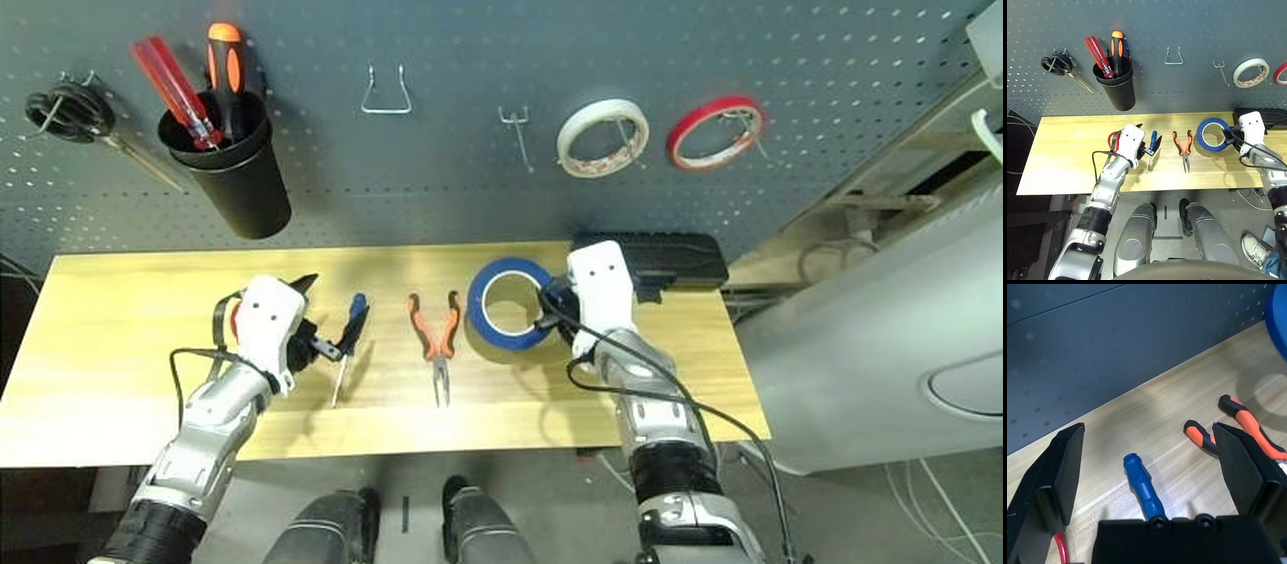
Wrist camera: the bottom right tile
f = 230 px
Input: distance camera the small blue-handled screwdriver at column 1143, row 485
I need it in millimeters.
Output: Depth: 213 millimeters.
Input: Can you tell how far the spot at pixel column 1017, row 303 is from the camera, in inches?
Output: 6.0 inches.
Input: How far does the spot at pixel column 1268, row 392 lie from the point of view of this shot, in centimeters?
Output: Roughly 29.9 centimeters from the viewpoint.
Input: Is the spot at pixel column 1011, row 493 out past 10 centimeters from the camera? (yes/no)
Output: Yes.
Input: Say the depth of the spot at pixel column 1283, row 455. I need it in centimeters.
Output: I'd estimate 23.6 centimeters.
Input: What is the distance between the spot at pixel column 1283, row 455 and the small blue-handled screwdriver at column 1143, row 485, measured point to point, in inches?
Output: It's about 5.8 inches.
